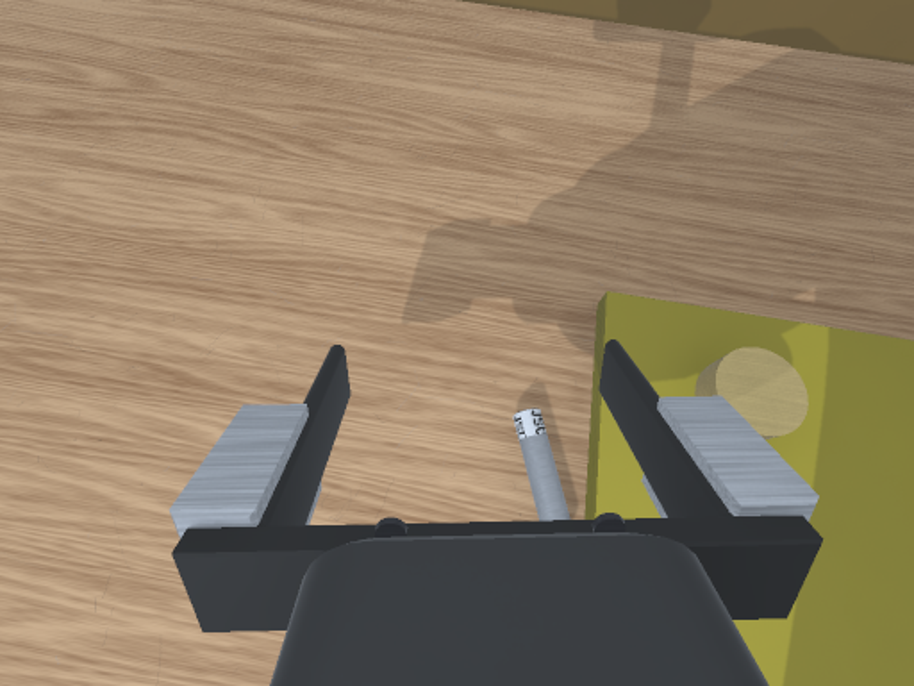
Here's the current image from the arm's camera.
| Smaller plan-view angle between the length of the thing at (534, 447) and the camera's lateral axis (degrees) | 78 |
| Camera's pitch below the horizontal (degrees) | 68 |
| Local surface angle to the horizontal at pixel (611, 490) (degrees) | 0 |
